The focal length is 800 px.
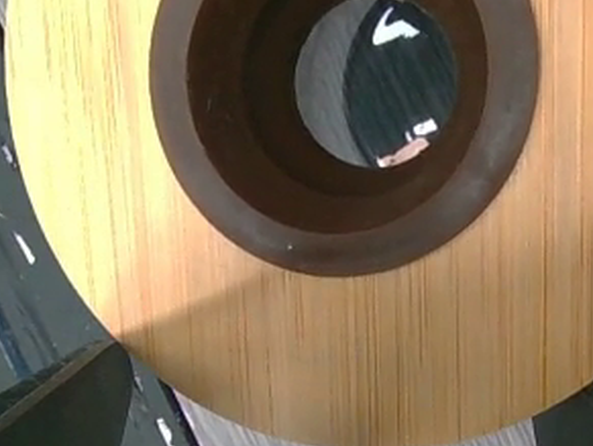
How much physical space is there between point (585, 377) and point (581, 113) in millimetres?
38

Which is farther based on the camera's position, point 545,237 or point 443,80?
point 443,80

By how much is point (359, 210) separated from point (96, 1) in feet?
0.179

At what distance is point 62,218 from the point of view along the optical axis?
0.141 m

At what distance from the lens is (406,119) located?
26.1cm

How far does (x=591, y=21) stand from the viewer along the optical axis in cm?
10.8

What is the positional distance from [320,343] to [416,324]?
16 millimetres

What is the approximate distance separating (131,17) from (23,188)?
0.208 metres

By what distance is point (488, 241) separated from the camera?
4.56 inches

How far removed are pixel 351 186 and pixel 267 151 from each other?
0.016 metres

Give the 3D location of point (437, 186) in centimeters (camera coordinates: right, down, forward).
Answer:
(2.1, -0.5, 11.8)

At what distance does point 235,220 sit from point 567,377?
5.6cm

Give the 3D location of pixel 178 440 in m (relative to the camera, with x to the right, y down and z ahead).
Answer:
(-0.046, 0.086, 0.312)

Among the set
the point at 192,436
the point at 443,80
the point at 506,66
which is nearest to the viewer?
the point at 506,66

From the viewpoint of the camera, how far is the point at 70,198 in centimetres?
14.0

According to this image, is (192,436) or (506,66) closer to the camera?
(506,66)

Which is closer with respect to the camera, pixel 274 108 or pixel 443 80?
pixel 274 108

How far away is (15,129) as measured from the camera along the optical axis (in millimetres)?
142

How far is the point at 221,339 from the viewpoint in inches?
5.22

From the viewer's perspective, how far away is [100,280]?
0.457 ft

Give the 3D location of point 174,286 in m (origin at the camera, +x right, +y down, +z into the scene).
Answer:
(-0.020, 0.011, 0.134)

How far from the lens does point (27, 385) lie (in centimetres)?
12.0

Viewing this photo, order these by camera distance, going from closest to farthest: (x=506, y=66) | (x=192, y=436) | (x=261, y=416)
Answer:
(x=506, y=66), (x=261, y=416), (x=192, y=436)
